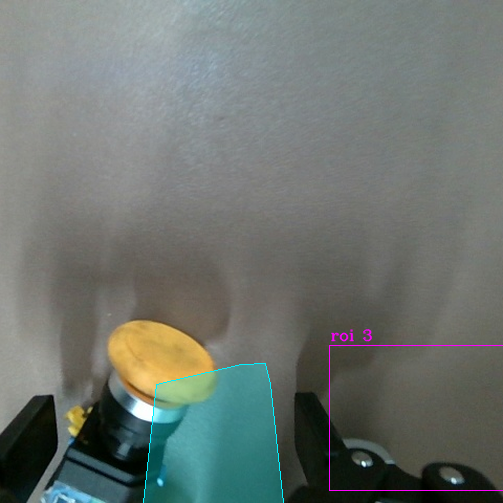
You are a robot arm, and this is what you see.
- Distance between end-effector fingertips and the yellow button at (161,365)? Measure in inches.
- around 1.9 in
